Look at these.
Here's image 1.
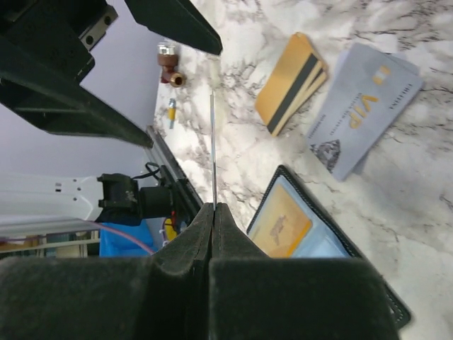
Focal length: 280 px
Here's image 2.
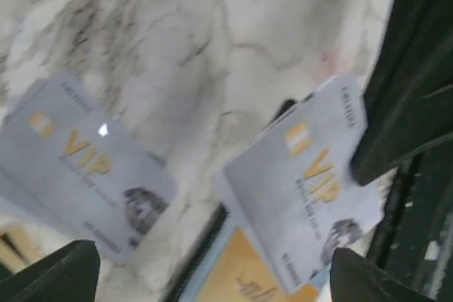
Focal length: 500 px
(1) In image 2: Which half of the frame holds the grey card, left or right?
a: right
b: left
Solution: b
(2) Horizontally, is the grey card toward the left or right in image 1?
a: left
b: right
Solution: b
